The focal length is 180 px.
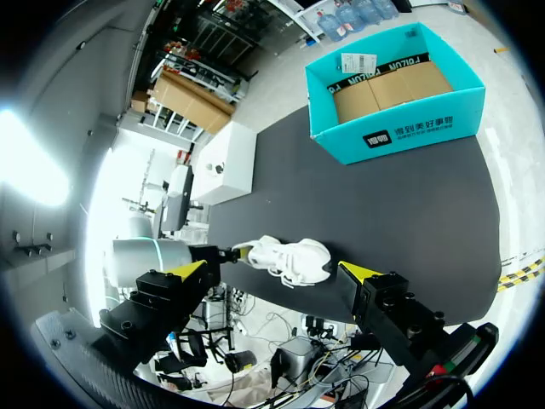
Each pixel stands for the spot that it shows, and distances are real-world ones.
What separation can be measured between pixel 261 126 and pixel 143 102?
3624mm

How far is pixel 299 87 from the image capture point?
1927 millimetres

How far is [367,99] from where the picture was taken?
16.37 inches

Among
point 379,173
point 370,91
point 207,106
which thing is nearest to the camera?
point 379,173

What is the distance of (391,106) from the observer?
14.22 inches

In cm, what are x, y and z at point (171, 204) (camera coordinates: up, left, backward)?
(-5.0, 127.2, -199.2)

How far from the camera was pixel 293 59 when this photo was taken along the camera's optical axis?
7.240 ft

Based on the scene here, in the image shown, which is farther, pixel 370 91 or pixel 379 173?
pixel 370 91

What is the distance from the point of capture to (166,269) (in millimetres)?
291

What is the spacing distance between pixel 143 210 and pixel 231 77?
3067 millimetres

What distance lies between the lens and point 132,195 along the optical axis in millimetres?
3589

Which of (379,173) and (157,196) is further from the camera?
(157,196)

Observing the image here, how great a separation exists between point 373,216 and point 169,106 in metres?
4.114

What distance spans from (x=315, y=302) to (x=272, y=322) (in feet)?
4.348

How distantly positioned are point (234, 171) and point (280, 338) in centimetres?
152.0

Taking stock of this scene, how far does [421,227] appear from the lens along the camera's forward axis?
0.923 ft

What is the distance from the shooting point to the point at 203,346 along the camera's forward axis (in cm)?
156.1

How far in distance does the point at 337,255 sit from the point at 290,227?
0.583ft

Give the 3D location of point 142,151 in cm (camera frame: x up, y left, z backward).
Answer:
(136.6, 361.1, -387.1)

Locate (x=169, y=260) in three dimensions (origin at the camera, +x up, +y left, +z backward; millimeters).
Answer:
(-118, 206, -302)

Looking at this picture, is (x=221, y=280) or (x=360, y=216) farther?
(x=221, y=280)

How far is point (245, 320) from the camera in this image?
5.495 feet

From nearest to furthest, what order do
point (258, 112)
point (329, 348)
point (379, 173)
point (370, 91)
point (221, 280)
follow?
point (379, 173)
point (370, 91)
point (221, 280)
point (329, 348)
point (258, 112)
